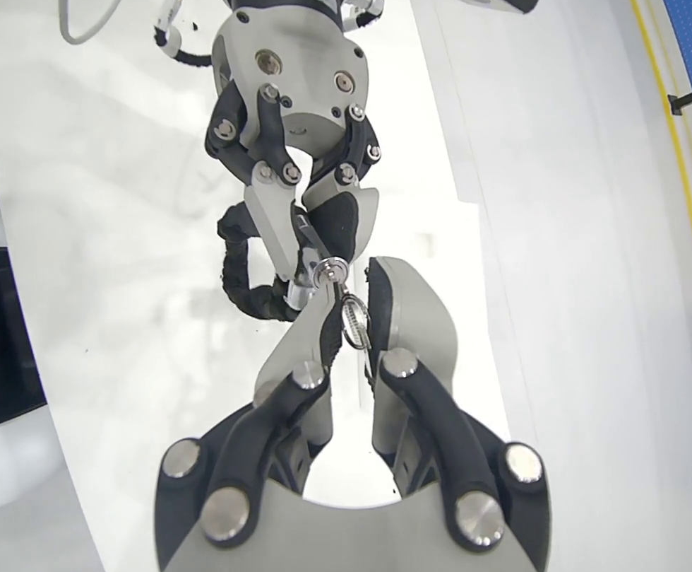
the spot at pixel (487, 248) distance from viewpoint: 4 feet.
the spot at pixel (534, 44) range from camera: 5 feet.
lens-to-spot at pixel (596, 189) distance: 5 feet.
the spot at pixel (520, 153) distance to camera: 5 feet.
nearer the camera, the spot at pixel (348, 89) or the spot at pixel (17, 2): The spot at pixel (348, 89).
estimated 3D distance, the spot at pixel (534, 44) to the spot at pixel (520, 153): 2 feet.
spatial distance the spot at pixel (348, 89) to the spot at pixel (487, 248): 4 feet.
